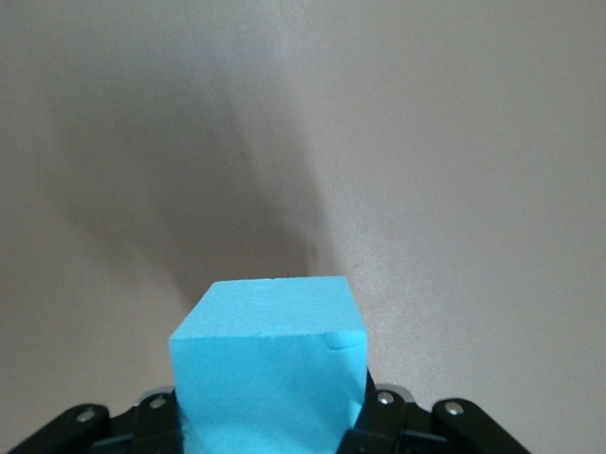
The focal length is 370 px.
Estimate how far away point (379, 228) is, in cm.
21.2
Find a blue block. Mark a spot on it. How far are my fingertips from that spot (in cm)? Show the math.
Where the fingertips would meet: pixel (281, 361), depth ≈ 16.4 cm
Blue block: pixel (270, 352), depth ≈ 10.8 cm
Forward = object depth − fingertip depth = 10.8 − 16.4 = -5.6 cm
Right of the fingertips ≈ 0.0 cm
Down from the fingertips ≈ -2.3 cm
Distance = √(forward² + right² + down²) = √((-5.6)² + 0.0² + (-2.3)²) = 6.1 cm
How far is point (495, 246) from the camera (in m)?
0.217
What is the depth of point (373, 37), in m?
0.202
